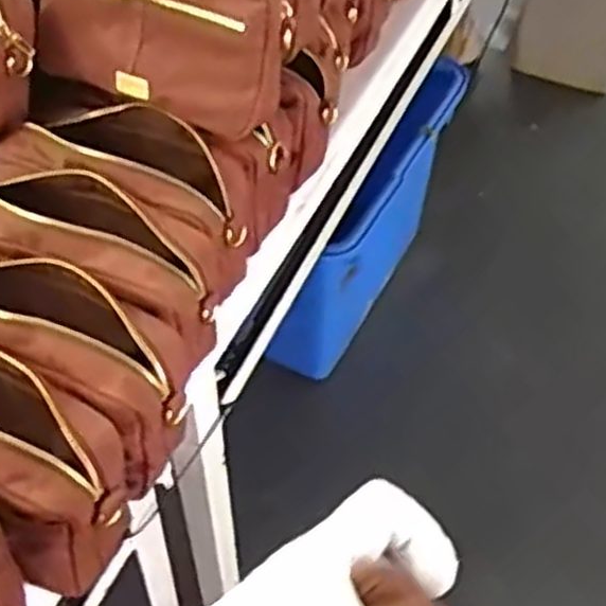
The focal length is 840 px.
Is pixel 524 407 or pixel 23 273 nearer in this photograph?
pixel 23 273

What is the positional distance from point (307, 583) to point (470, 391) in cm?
147.2

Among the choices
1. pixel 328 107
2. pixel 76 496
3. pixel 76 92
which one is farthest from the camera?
pixel 328 107

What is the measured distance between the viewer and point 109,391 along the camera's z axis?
0.497 metres

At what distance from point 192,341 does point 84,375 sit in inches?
3.36

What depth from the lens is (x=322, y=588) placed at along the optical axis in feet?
1.090

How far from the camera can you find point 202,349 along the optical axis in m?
0.610

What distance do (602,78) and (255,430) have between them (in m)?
1.390

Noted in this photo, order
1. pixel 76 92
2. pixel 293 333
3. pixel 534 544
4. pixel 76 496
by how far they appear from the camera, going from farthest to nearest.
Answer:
pixel 534 544 > pixel 293 333 > pixel 76 92 > pixel 76 496

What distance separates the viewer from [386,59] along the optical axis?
88.4 cm

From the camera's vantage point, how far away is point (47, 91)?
608mm

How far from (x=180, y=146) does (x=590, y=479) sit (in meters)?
1.279

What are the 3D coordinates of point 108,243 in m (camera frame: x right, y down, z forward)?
(-0.126, -0.039, 0.539)

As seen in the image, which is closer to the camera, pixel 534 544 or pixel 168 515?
pixel 168 515

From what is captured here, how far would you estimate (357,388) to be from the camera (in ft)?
5.254

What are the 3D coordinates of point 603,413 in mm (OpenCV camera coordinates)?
(585, 213, 1682)

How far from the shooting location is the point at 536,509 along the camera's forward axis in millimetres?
1663

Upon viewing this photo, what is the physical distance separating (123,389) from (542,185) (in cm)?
151.6

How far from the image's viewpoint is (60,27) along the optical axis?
23.69 inches

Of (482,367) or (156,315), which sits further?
(482,367)

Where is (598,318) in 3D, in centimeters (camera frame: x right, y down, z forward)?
(60.2, 2.9, 174.6)

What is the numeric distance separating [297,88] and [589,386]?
1.236 m

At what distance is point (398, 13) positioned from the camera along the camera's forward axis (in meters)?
0.910
